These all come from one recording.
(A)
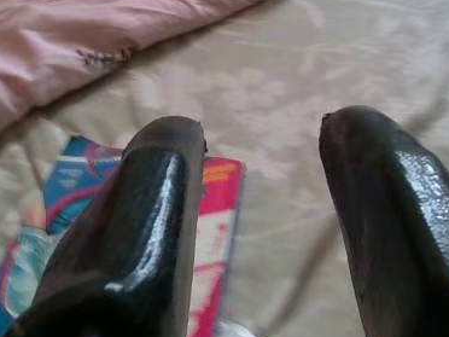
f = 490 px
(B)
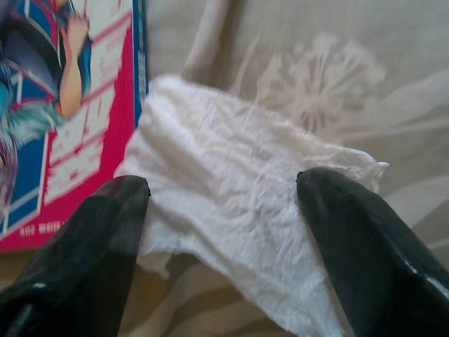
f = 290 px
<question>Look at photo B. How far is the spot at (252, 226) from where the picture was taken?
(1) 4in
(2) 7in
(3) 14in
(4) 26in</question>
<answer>1</answer>
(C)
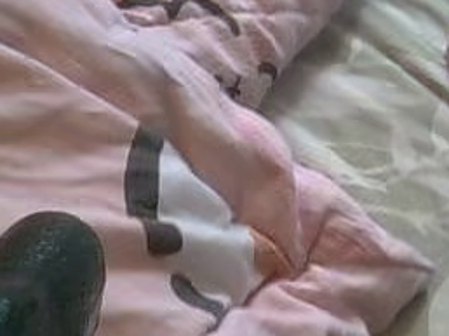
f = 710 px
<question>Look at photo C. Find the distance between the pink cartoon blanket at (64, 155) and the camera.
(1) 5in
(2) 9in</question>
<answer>2</answer>
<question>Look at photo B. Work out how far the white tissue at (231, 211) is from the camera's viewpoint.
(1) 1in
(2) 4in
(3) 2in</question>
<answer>2</answer>
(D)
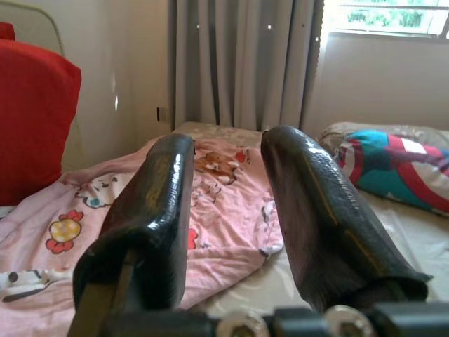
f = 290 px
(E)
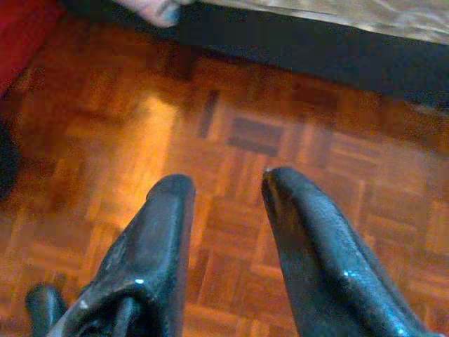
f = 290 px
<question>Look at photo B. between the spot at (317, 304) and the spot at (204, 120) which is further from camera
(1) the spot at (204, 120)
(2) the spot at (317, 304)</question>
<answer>1</answer>
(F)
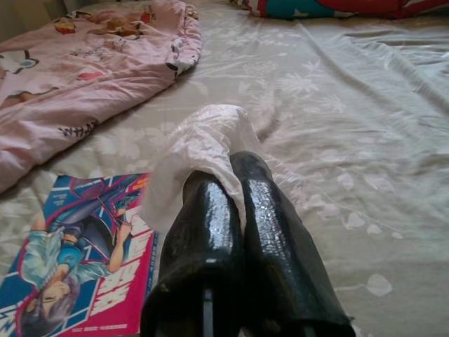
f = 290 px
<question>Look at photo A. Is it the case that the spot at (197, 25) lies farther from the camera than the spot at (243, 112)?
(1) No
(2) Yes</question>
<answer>2</answer>
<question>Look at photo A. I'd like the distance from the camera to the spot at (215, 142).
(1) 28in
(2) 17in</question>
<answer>2</answer>
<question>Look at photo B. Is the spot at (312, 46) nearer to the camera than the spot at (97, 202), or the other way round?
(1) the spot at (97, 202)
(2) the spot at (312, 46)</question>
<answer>1</answer>
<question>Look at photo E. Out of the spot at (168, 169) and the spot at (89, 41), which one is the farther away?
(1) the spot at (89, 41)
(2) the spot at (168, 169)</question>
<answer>1</answer>
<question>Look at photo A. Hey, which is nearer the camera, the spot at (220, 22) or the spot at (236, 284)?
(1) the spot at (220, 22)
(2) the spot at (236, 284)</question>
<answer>2</answer>
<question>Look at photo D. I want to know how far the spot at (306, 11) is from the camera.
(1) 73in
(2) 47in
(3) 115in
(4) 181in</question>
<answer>2</answer>
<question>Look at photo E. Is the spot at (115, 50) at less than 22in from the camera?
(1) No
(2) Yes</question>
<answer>1</answer>
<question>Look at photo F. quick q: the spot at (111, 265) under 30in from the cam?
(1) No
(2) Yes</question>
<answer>2</answer>
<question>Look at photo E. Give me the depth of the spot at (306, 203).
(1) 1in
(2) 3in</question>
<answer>2</answer>
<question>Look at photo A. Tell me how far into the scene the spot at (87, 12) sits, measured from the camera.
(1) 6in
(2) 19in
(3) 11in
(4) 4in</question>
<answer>2</answer>
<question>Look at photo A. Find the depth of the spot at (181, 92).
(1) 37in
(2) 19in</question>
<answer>2</answer>
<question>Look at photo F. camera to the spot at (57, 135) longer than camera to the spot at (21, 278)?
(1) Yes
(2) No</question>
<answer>1</answer>
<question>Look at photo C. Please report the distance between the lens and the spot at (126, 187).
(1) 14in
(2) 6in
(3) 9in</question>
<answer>3</answer>
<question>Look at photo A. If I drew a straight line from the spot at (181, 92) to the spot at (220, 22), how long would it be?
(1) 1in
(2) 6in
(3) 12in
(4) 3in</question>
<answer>2</answer>
